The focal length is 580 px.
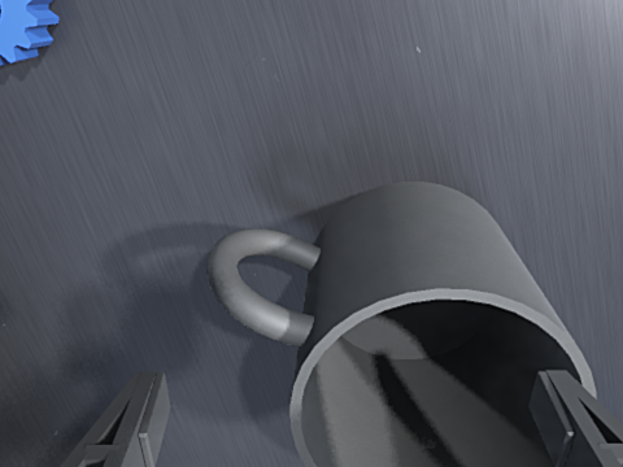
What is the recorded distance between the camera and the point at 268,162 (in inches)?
9.02

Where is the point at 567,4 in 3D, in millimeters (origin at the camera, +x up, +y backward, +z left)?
(80, -201, -89)

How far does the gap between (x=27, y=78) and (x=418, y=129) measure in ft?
0.499

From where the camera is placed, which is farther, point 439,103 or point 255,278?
point 255,278

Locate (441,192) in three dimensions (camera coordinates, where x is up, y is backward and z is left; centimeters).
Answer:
(1.5, -21.9, -4.9)

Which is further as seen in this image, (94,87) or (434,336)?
(434,336)

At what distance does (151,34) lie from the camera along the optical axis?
21.2 cm

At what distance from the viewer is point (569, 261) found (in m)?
0.238

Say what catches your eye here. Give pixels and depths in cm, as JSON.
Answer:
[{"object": "mug", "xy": [410, 353], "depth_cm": 25.5}]

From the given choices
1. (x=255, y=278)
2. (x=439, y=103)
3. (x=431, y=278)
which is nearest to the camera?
(x=431, y=278)

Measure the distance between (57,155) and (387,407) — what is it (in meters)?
0.167

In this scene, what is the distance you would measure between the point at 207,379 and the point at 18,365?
0.092 metres

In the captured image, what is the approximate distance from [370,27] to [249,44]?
0.044 metres

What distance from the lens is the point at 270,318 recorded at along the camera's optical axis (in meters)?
0.166

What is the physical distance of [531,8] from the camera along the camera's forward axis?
0.202 meters

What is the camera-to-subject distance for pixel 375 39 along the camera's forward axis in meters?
0.209

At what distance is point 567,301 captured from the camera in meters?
0.246

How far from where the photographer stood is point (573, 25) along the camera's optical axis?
204mm
